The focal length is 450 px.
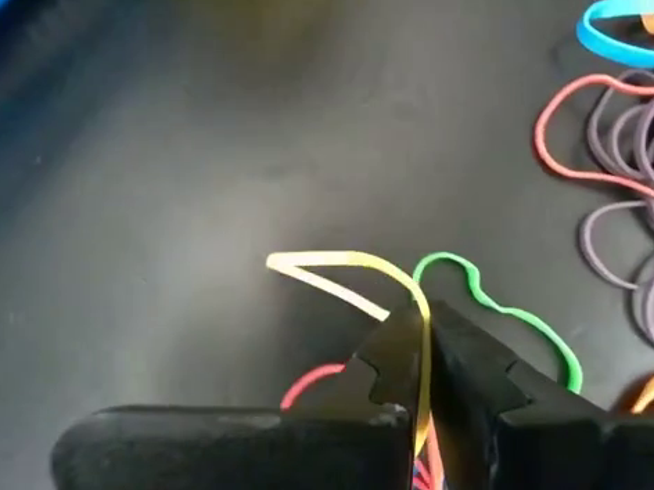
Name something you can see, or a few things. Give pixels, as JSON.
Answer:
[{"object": "green band", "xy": [545, 331]}, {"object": "yellow band", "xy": [405, 278]}]

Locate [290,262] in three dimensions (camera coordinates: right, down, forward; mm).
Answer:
(-12, 6, 152)

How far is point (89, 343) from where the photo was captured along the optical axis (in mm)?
147

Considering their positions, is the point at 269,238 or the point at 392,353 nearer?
the point at 392,353

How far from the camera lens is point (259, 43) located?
0.158m

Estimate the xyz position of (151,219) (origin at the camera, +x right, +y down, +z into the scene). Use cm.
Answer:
(-5.6, -0.8, 15.1)

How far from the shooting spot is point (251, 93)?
0.157 m

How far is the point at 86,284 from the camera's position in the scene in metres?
0.149

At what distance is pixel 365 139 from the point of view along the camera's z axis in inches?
6.16

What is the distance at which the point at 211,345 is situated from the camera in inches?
5.84

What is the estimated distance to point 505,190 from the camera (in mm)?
157

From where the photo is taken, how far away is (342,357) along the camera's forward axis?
0.149m

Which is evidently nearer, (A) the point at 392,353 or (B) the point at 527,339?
(A) the point at 392,353

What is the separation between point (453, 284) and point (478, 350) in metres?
0.077

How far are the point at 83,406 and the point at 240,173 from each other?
8.7 cm

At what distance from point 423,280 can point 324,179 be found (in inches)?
1.91

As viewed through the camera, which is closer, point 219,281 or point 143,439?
point 143,439

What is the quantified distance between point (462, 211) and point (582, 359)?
69 millimetres
